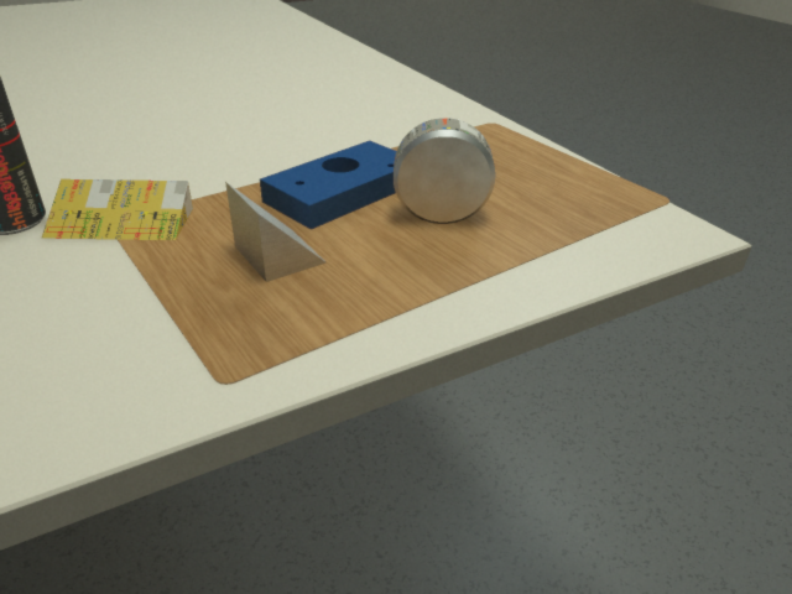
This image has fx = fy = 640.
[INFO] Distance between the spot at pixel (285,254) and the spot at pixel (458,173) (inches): 6.2
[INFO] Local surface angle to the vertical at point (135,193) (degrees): 64
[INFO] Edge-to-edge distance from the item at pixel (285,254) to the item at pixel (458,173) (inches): 3.4
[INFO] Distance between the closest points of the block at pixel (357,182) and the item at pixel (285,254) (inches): 0.5
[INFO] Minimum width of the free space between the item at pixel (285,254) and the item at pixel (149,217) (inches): 2.0
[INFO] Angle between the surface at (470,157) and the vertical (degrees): 0
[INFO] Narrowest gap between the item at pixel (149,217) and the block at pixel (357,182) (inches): 2.4
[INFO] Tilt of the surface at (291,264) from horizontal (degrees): 90
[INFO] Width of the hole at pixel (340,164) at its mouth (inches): 1.4
